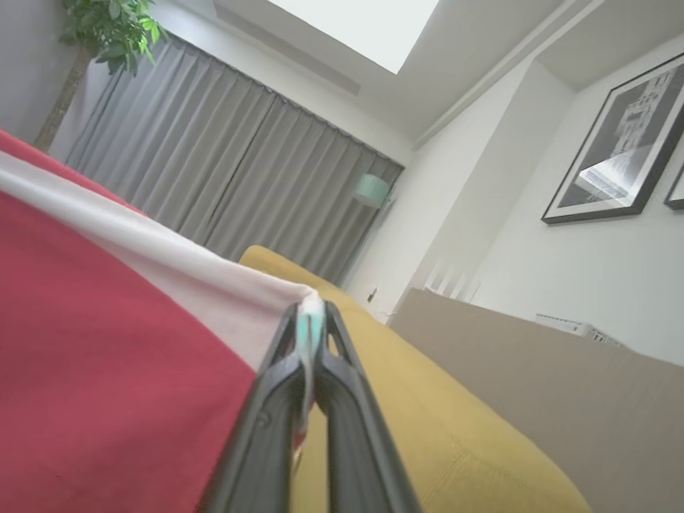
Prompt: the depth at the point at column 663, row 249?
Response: 39 inches or so.

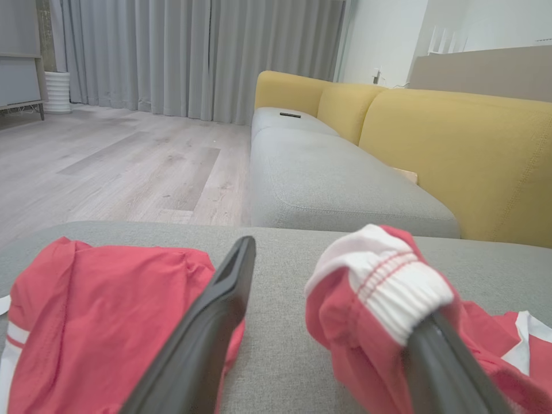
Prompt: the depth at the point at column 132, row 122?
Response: 117 inches or so.

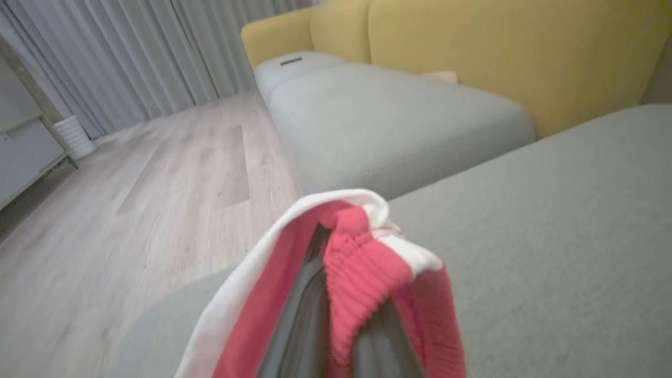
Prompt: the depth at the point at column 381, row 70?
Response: 44 inches or so.

